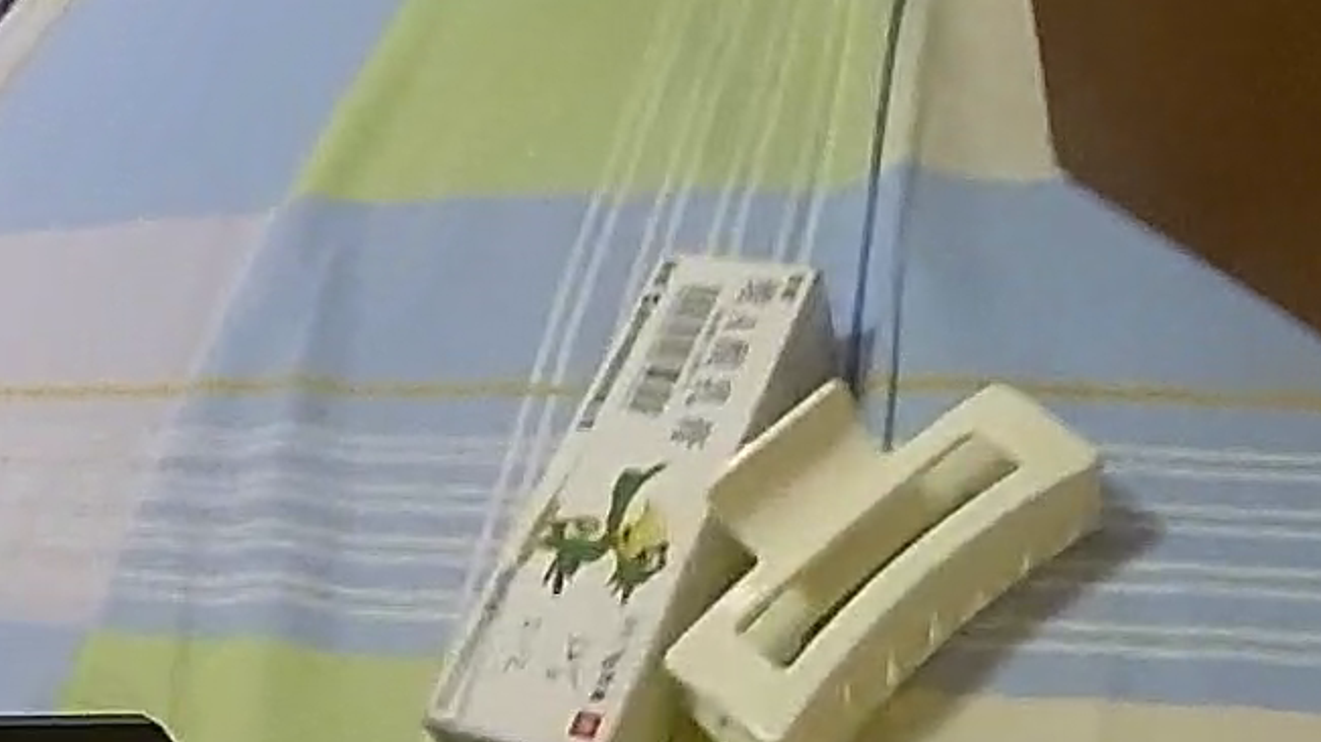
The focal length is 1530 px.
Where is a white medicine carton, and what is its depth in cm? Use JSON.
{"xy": [561, 706], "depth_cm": 26.8}
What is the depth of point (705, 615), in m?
0.286
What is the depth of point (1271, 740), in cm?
26.1
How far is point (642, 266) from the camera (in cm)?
37.7
